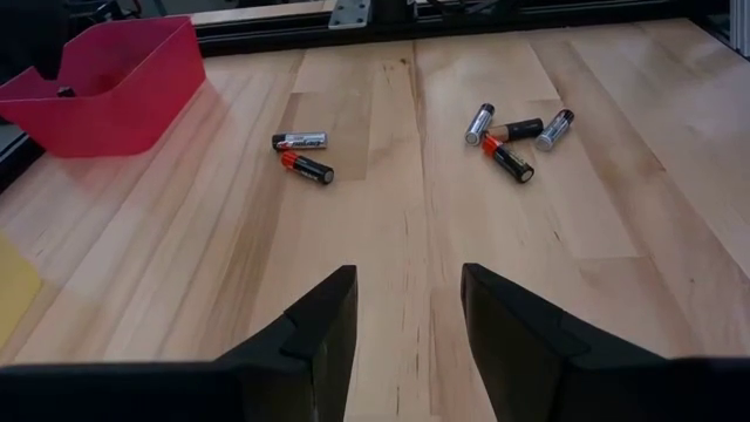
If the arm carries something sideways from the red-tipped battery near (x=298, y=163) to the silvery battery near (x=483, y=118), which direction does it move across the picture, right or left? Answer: right
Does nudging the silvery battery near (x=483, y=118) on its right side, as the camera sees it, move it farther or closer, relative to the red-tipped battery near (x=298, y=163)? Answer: closer
